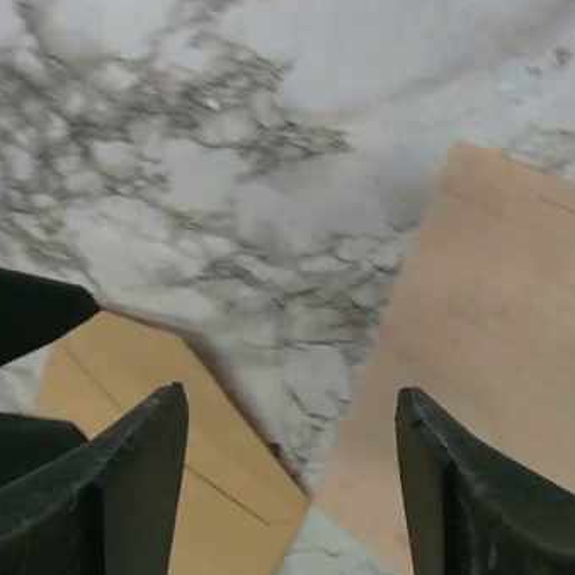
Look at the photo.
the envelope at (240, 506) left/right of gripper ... Left
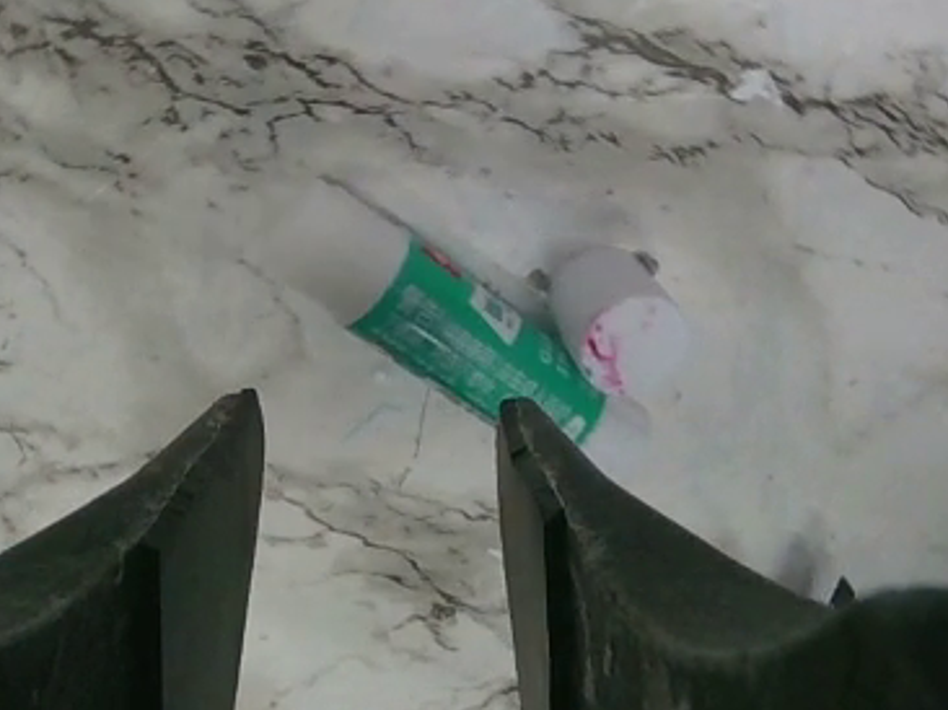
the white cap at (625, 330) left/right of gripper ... Right
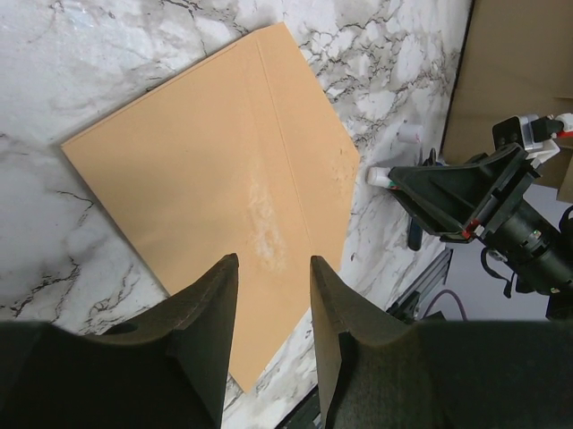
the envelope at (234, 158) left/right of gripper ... Left
